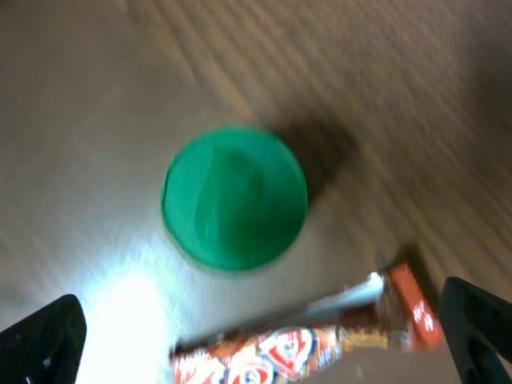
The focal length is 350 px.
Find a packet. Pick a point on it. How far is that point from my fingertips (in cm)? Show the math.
Where the fingertips would meet: pixel (253, 317), depth ≈ 9.5 cm
Packet: pixel (378, 315), depth ≈ 20.3 cm
Ahead = object depth - fingertip depth = 20.3 - 9.5 = 10.8 cm
Right of the fingertips ≈ 7.3 cm
Down from the fingertips ≈ 3.9 cm
Total distance = √(ahead² + right² + down²) = √(10.8² + 7.3² + 3.9²) = 13.6 cm
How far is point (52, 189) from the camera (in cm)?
24.9
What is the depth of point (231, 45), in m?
0.24
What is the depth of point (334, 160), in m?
0.23
